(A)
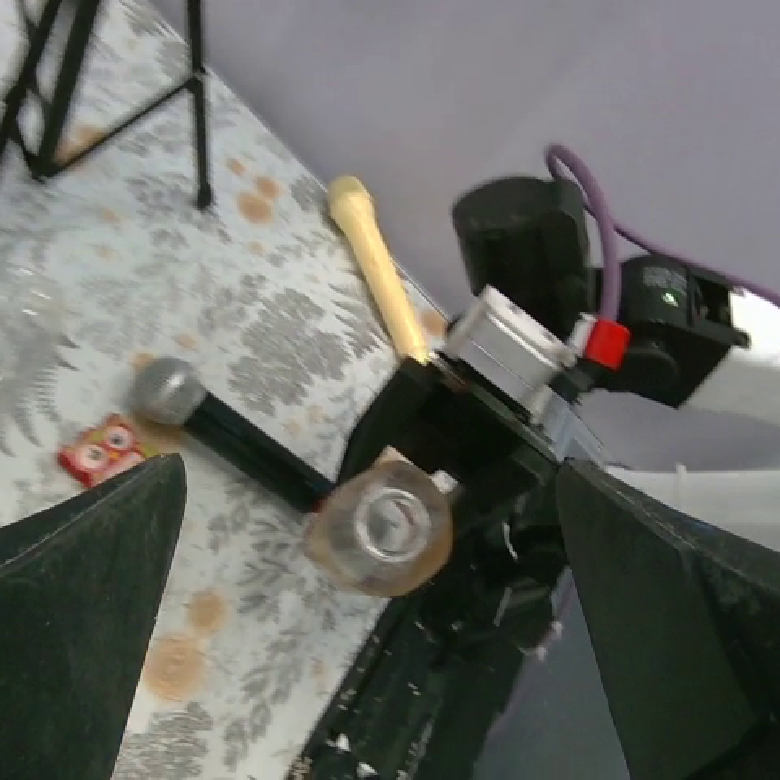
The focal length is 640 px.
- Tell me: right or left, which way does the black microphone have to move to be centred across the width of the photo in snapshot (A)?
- right
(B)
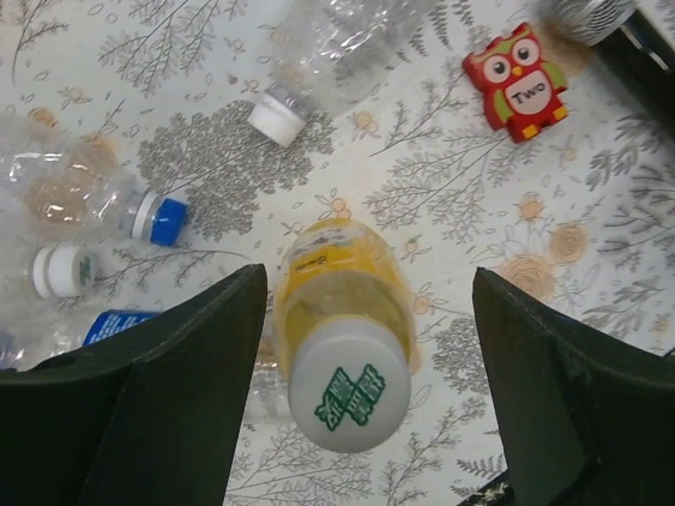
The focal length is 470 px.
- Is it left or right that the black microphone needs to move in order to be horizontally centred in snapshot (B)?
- left
